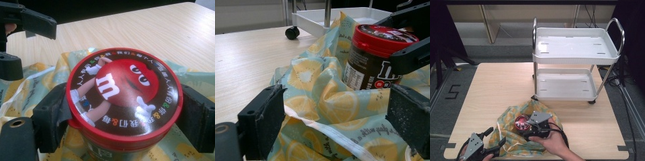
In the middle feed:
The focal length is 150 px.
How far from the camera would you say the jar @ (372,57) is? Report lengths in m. 0.144 m
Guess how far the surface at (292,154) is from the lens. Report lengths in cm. 14.4 cm
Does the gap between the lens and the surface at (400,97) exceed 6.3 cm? Yes
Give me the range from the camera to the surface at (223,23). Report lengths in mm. 1476 mm
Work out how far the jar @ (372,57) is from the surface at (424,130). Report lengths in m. 0.090 m
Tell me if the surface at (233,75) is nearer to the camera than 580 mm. Yes
